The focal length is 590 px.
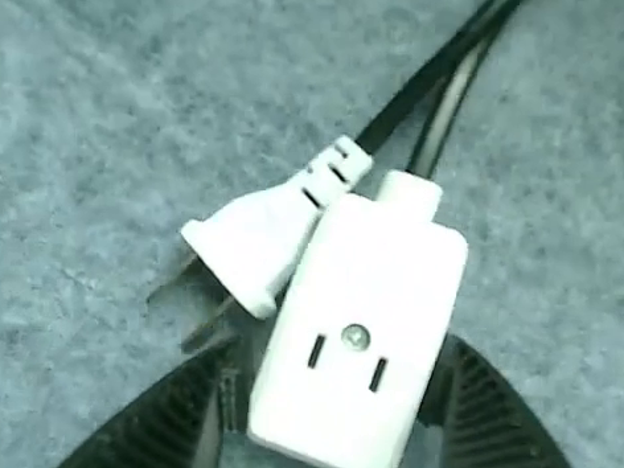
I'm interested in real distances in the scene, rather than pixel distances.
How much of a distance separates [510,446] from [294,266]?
50 millimetres

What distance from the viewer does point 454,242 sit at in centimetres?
10.5

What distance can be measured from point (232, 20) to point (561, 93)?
0.07m

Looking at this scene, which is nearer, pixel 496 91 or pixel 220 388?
pixel 220 388

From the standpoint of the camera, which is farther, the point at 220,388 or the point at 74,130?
the point at 74,130

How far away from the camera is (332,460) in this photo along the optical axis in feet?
0.34

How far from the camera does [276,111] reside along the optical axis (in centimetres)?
12.9

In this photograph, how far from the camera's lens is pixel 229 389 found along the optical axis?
0.11 meters

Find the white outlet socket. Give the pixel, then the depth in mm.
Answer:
(360, 324), 105 mm

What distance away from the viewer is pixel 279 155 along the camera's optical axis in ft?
0.42

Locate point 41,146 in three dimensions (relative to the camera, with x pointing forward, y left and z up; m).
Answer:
(0.131, 0.060, 0.019)

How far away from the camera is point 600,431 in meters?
0.12

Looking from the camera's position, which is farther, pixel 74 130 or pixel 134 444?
pixel 74 130

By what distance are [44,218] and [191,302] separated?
0.122 ft

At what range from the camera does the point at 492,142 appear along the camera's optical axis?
0.13m

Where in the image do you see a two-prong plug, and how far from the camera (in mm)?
(254, 245), 116 mm

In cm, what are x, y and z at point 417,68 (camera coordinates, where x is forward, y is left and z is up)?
(12.8, -2.2, 3.5)

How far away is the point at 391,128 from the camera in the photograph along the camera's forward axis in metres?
0.13

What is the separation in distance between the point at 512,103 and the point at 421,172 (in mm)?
26
